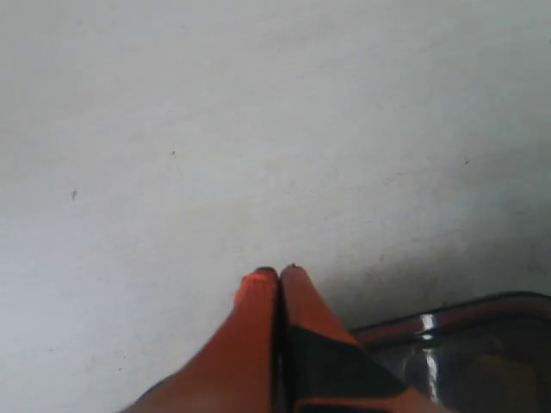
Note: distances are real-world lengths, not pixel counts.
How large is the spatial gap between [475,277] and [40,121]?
0.285 meters

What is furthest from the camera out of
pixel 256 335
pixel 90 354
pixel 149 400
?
pixel 90 354

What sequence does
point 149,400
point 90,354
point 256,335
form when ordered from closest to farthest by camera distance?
point 149,400, point 256,335, point 90,354

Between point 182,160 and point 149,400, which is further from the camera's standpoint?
point 182,160

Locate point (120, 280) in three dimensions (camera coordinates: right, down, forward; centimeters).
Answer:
(-9.2, 5.7, 25.7)

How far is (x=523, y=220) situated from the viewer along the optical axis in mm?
264

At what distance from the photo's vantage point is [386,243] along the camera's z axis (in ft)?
0.860

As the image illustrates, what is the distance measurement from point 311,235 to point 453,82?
13.4 cm

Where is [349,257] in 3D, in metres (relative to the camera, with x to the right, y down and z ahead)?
(0.047, 0.043, 0.261)

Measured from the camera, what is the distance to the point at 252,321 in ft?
0.284

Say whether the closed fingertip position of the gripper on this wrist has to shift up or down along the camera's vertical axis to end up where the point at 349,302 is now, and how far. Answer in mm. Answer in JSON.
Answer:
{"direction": "down", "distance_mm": 38}

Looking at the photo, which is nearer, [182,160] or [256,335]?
[256,335]

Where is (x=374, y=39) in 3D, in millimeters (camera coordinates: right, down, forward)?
(65, -96, 276)

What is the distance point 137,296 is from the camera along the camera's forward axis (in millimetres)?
257

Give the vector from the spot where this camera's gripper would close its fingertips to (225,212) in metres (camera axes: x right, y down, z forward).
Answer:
(-0.032, -0.016, 0.143)

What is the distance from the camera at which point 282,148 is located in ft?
0.876

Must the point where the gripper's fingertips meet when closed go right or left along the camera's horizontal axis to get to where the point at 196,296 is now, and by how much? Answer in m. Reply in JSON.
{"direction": "left", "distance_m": 0.048}

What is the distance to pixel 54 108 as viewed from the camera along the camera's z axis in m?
0.267

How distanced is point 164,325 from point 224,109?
0.450ft

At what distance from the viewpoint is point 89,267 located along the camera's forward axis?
25.8 centimetres

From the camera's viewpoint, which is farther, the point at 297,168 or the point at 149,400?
the point at 297,168

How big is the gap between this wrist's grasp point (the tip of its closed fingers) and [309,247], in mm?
143

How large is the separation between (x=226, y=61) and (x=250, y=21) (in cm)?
3.0

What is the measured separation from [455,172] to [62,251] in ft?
0.807

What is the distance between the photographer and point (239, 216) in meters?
0.262

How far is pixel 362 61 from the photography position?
274 mm

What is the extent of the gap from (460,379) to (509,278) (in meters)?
0.070
